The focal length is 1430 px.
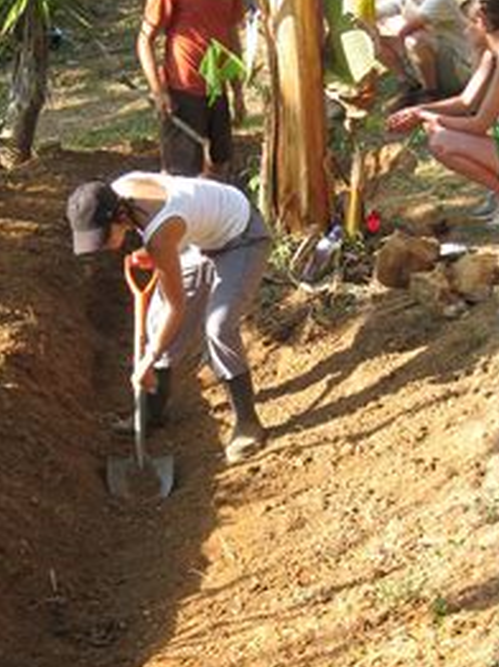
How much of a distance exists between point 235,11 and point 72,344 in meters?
1.96

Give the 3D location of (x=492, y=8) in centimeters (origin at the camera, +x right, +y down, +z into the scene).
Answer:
(110, -148, 668)

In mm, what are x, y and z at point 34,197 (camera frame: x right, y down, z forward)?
(-1300, -822, 8623)

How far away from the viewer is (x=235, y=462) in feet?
20.3

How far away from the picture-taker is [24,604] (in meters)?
5.33

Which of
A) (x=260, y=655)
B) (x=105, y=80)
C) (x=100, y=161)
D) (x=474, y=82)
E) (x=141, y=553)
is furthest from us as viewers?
(x=105, y=80)

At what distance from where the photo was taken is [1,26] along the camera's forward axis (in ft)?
29.7

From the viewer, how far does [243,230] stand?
6.05m

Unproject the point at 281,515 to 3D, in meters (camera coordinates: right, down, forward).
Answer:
(0.13, 0.73, 5.71)

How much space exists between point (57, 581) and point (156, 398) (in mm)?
1284

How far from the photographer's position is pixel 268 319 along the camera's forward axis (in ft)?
23.4

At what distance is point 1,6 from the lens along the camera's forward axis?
8939 millimetres

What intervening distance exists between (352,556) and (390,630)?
77cm

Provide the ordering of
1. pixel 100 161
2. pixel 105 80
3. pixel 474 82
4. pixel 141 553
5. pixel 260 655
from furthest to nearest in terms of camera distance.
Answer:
1. pixel 105 80
2. pixel 100 161
3. pixel 474 82
4. pixel 141 553
5. pixel 260 655

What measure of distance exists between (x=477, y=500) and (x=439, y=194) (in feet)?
12.1

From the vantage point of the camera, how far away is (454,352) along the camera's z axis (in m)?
6.31

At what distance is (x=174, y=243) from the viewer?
5.58 meters

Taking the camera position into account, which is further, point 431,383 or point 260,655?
point 431,383

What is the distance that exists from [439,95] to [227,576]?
384cm

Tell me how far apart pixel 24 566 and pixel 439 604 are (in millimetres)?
1887

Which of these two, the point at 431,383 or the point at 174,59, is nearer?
the point at 431,383

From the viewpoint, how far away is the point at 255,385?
22.6ft

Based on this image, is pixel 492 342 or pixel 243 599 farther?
pixel 492 342
